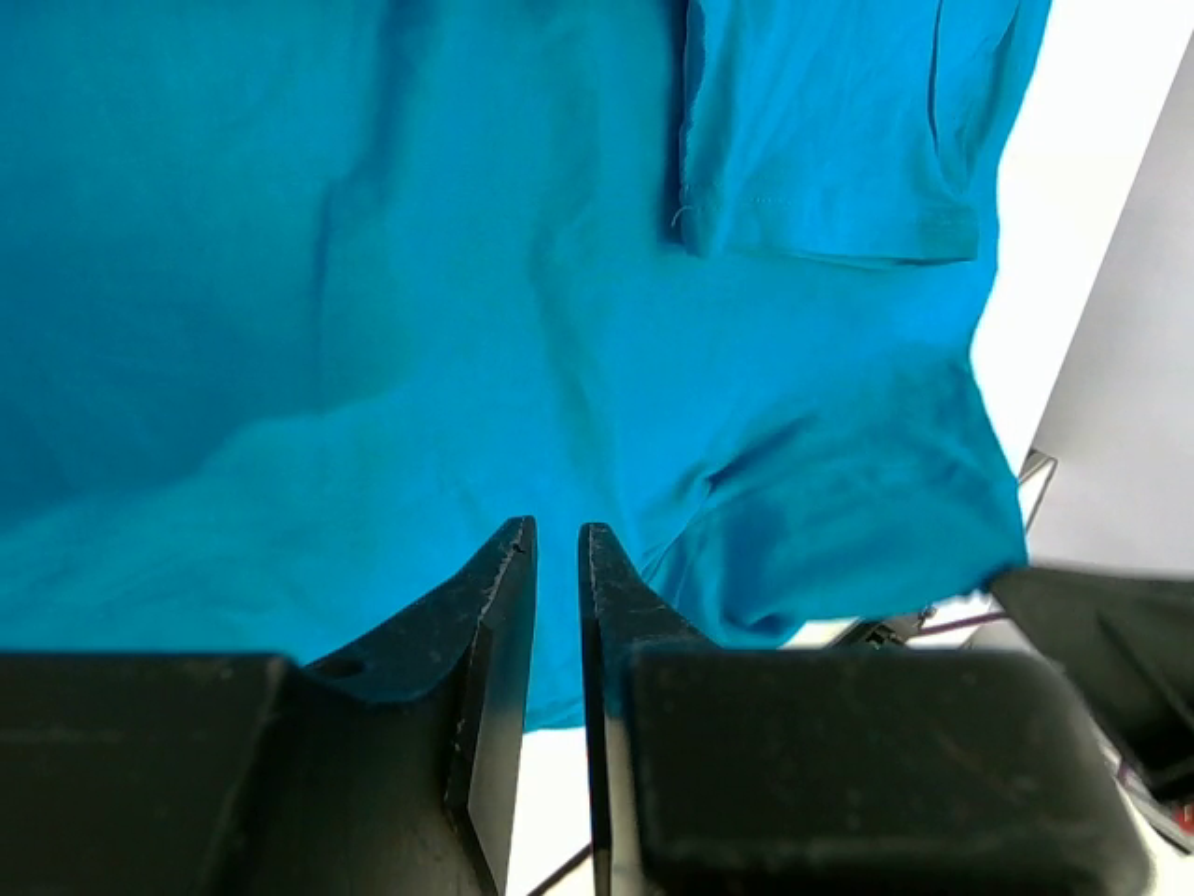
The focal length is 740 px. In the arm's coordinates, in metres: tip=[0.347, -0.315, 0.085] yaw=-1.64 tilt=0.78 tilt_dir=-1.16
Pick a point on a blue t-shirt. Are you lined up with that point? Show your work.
Blue t-shirt: pixel (375, 279)
Going straight down, the gripper lands at: (404, 424)
Offset right in the picture: about -0.003 m
Offset up in the picture: about 0.040 m
Picture right, in the arm's axes = (cos(yaw), sin(yaw)) = (cos(-1.64), sin(-1.64)) = (-0.069, -0.998)
Picture up, in the arm's axes = (-sin(yaw), cos(yaw)) = (0.998, -0.069)
Move = offset right * picture right + offset up * picture up = -0.003 * (-0.069, -0.998) + 0.040 * (0.998, -0.069) = (0.040, 0.000) m
Target = tip + move = (0.347, -0.315) + (0.040, 0.000) = (0.387, -0.315) m
Distance to move = sqrt(0.040^2 + 0.000^2) = 0.040 m
Lined up (within 0.02 m)? 0.040 >= 0.02, so no
